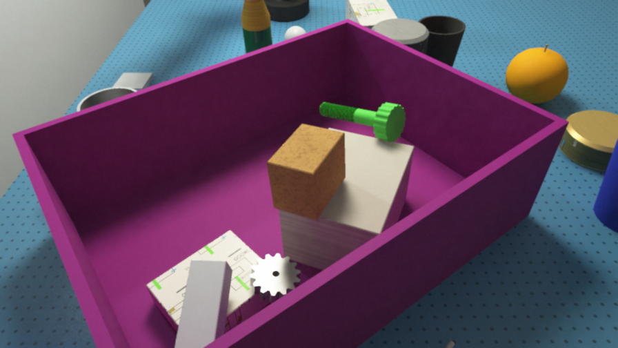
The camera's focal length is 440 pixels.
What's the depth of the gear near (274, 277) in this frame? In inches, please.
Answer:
15
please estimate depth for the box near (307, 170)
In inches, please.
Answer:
13
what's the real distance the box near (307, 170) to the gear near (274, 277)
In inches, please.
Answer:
4
